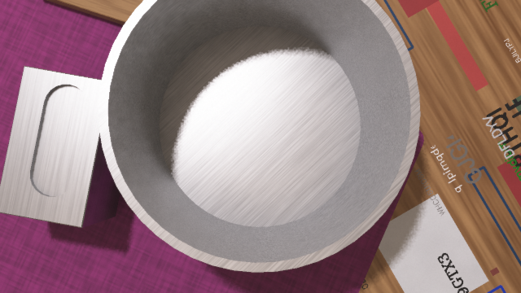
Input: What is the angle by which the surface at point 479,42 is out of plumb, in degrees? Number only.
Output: 90
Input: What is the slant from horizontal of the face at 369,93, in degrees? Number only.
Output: 85
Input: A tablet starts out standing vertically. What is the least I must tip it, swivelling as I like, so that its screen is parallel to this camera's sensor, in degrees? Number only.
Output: 88
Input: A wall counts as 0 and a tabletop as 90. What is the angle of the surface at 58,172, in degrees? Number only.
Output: 90
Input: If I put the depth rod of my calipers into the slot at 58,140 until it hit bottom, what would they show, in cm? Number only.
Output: 0.3
